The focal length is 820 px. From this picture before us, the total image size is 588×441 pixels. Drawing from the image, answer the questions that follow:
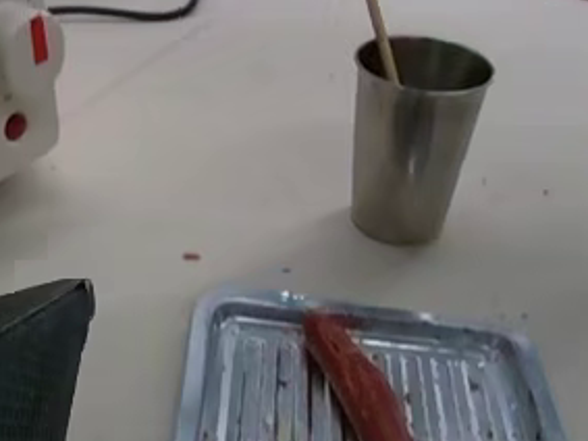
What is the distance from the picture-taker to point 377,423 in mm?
276

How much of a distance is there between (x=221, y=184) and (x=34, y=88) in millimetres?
115

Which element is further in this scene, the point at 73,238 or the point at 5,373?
the point at 73,238

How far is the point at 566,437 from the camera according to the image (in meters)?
0.288

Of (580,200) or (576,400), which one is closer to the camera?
(576,400)

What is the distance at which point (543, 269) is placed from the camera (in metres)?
0.384

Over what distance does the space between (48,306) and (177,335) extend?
0.244 metres

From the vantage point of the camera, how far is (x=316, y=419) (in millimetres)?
293

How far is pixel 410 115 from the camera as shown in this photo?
0.345 meters

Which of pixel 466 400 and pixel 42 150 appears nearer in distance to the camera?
pixel 466 400

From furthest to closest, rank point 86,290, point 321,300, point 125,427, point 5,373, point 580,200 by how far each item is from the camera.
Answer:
point 580,200 > point 321,300 > point 125,427 > point 86,290 > point 5,373

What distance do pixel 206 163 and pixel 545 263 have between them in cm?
18.1

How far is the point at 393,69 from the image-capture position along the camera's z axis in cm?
37.8

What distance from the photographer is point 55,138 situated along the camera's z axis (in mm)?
383

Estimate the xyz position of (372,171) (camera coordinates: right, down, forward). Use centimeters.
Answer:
(3.6, -2.2, 37.4)

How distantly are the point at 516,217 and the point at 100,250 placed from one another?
0.680 feet

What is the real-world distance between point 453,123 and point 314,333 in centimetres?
10.8

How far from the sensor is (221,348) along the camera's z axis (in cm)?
31.7

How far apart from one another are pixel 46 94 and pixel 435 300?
196 mm

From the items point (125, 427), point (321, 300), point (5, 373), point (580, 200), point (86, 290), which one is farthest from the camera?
point (580, 200)

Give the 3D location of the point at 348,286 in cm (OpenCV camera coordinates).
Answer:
(2.4, 3.0, 36.3)

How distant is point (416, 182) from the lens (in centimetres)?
36.2

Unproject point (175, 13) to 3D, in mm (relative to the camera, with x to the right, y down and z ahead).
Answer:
(-85, -148, 599)
